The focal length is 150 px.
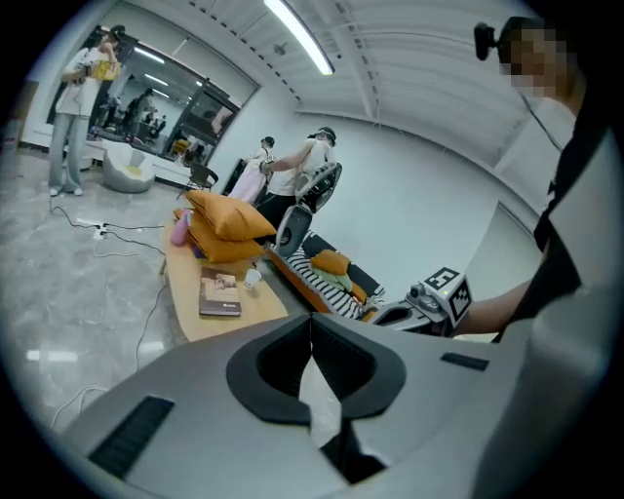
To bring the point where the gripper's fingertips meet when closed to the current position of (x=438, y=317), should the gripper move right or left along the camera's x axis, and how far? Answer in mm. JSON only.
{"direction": "right", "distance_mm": 186}

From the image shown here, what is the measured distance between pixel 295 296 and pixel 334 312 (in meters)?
0.558

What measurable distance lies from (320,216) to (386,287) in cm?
137.1

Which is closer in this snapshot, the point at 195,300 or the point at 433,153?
the point at 195,300

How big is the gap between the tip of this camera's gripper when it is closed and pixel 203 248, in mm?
740

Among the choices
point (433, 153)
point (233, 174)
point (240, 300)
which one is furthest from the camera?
point (233, 174)

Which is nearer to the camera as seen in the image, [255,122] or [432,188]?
[432,188]

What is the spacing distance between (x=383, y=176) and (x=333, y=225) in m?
1.002

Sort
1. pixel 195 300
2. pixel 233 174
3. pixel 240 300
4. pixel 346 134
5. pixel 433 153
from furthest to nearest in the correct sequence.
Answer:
1. pixel 233 174
2. pixel 346 134
3. pixel 433 153
4. pixel 240 300
5. pixel 195 300

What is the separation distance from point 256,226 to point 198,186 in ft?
7.029

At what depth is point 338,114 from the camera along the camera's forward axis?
2166mm

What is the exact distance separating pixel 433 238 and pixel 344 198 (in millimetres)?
1306

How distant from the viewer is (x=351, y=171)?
6.794 feet

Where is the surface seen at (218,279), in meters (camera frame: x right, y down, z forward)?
(-0.409, 0.155, 0.599)

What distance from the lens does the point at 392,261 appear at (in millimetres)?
1677

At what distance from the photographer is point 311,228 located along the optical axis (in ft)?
7.502

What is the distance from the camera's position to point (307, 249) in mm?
2178

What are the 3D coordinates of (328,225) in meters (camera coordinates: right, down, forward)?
(0.286, -0.293, 2.158)

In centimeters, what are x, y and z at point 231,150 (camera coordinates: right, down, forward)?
(-157.9, -194.3, 250.0)

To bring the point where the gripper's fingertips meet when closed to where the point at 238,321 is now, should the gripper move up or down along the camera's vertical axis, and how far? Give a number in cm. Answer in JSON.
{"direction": "down", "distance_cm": 24.9}

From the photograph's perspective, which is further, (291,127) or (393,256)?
(291,127)

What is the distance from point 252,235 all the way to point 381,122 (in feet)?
8.299

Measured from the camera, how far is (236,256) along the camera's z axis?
2.525 ft

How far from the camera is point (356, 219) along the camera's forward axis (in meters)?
1.965

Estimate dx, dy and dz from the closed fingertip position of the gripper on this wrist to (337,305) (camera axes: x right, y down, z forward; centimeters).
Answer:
(26.2, 51.0, 118.8)

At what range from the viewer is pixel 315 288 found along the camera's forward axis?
1.405 metres

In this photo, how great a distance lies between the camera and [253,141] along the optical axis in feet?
8.738
